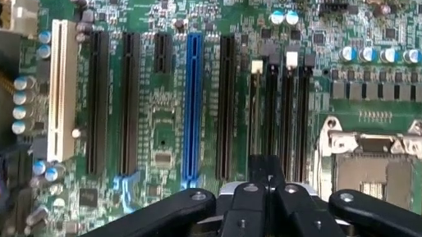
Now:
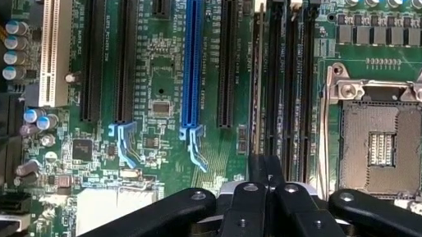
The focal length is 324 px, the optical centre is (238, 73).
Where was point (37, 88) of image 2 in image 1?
[45, 141]
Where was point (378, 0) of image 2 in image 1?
[370, 58]
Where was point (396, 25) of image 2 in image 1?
[387, 80]
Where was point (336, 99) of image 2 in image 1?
[329, 152]
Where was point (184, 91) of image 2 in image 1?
[184, 142]
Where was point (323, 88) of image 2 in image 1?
[317, 141]
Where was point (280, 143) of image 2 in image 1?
hidden
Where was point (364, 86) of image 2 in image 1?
[357, 138]
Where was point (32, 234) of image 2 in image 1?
out of view
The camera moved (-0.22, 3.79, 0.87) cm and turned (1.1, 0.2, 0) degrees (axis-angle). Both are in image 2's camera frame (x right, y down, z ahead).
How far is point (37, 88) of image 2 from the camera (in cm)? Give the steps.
In image 1: (45, 141)
Lens distortion: small
With the camera's turn undone = (45, 141) rotated by (-1.1, -0.2, 0) degrees = (43, 148)
Parallax in y = 148 - 88 = 60 px
Pixels from centre = 148 - 73 = 75 px
Depth = (focal length × move down - pixels from centre × move ahead) / parallax = (324 × 3.79 - 75 × 0.87) / 60 = (1227.96 - 65.25) / 60 = 1162.71 / 60 = 19.4 cm
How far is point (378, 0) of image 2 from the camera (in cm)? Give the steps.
In image 1: (370, 58)
Lens distortion: small
With the camera's turn undone = (370, 58) rotated by (-1.1, -0.2, 0) degrees = (369, 64)
Parallax in y = 64 - 0 = 64 px
Pixels from centre = 64 - 73 = -9 px
Depth = (focal length × move down - pixels from centre × move ahead) / parallax = (324 × 3.79 - (-9) × 0.87) / 64 = (1227.96 - (-7.83)) / 64 = 1235.79 / 64 = 19.3 cm
